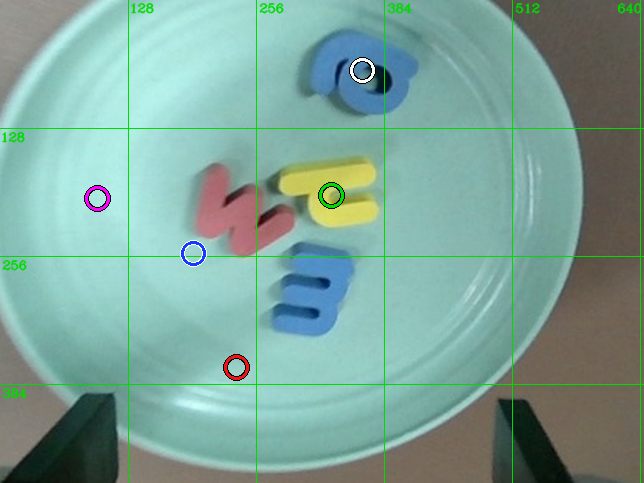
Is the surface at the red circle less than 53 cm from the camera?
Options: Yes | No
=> Yes
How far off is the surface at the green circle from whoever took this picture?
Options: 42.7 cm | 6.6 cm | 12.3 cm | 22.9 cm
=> 22.9 cm
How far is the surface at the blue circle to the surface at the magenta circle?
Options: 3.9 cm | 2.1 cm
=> 3.9 cm
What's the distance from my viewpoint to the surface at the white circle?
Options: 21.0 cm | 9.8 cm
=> 21.0 cm
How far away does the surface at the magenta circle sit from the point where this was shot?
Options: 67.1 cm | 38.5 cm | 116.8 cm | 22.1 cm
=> 22.1 cm
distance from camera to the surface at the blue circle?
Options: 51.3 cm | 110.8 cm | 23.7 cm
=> 23.7 cm
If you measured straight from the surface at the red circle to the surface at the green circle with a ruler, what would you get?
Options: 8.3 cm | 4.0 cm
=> 8.3 cm
